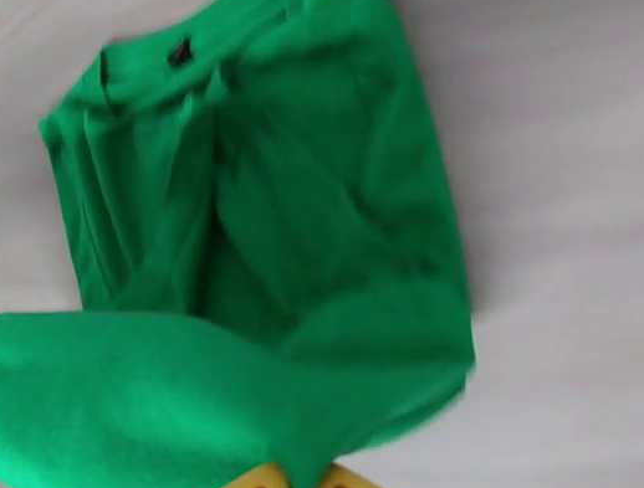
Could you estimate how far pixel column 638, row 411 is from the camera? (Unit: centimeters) 20.1 cm
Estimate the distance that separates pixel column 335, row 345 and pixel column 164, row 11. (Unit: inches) 8.7 in
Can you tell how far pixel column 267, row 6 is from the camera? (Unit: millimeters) 250 mm
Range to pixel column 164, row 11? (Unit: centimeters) 29.0 cm
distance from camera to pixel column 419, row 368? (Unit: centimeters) 22.0 cm
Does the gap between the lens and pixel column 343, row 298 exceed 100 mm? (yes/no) Yes
